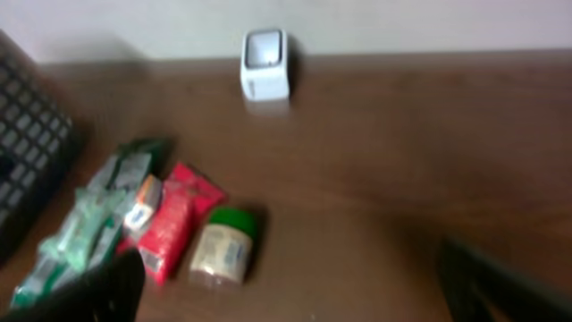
The spot occupied by the white barcode scanner @ (264, 44) is where the red packet @ (191, 195) needs to end up; what move in the camera's left/right, up/down and forward/back directions gets it there? Give it in mm. -> 100 to the right, 266 up, 114 forward
For grasp planning: is the width of the white barcode scanner less than 200 millimeters? (yes/no) -> yes
